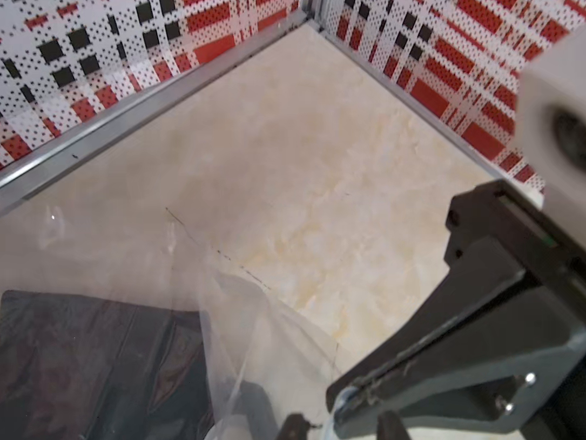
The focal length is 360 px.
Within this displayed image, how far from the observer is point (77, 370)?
34.6 centimetres

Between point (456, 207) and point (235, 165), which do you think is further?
point (235, 165)

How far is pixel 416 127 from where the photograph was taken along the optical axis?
1.748 feet

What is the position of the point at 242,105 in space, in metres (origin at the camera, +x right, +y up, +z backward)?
(-0.065, 0.145, -0.506)

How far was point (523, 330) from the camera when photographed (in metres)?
0.105

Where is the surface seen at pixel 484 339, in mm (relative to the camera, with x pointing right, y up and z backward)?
(61, -36, -109)

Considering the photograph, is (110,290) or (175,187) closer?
(110,290)

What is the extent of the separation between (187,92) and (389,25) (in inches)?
13.11

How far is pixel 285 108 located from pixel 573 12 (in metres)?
0.373

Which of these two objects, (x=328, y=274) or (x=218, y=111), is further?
(x=218, y=111)

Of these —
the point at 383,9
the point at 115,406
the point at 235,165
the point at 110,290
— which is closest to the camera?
the point at 115,406

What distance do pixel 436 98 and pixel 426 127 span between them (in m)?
0.093

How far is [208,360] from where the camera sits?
0.364 m

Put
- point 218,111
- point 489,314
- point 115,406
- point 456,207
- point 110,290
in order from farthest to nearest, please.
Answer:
point 218,111
point 110,290
point 115,406
point 456,207
point 489,314

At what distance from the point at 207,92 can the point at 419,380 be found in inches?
18.58

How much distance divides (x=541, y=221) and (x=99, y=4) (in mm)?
463

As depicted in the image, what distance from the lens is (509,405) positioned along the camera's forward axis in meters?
0.124

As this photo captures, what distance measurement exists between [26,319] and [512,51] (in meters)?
0.632

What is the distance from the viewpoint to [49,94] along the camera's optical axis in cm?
44.7

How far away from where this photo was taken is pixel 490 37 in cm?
48.0

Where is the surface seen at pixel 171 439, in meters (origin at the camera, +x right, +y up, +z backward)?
(-0.102, -0.177, -0.325)

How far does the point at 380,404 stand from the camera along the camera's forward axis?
11.4cm

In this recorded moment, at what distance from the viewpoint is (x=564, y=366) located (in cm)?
10.6
